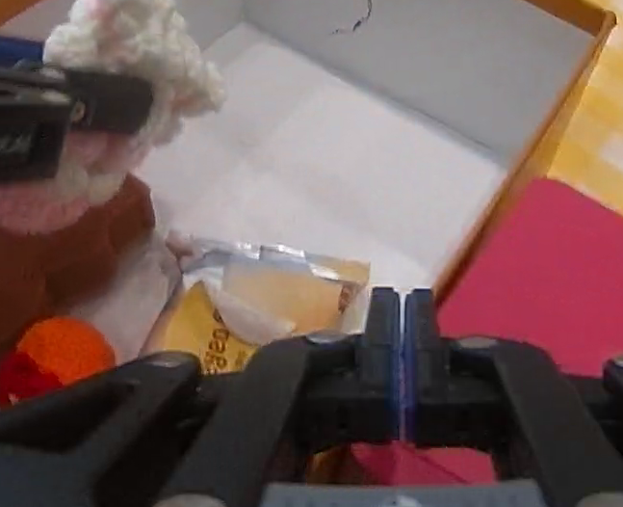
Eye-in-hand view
> does the box at pixel x=416, y=25 sit closer to the lens than the brown plush at pixel x=12, y=256 does
Yes or no?
No.
> What margin of depth does the point at x=363, y=113 have over the point at x=257, y=278 in cm? Digits only.
9.9
> Say which is more distant from the camera: the point at x=326, y=296 or the point at x=15, y=419.
point at x=326, y=296
> Which one's nearer, the point at x=619, y=332 or the yellow packet at pixel x=262, y=305?
point at x=619, y=332
> How far back from the lens is the point at x=339, y=212 in cm? Digits only.
34.2
